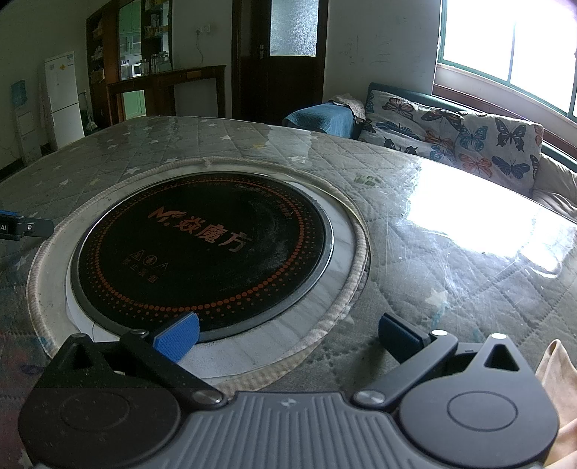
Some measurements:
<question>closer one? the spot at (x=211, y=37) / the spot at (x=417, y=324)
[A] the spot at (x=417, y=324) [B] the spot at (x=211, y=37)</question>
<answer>A</answer>
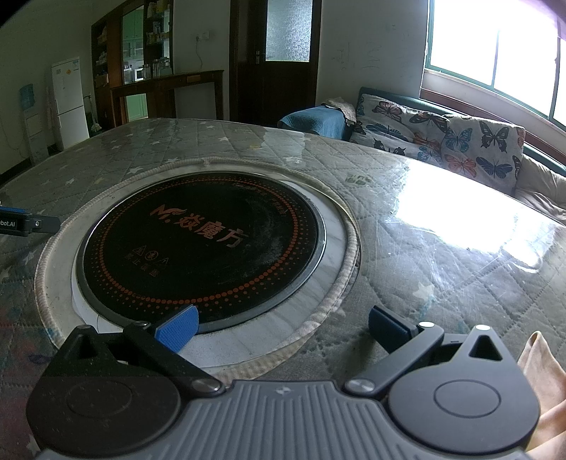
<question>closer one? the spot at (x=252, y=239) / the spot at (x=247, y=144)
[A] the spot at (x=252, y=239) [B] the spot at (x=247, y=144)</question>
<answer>A</answer>
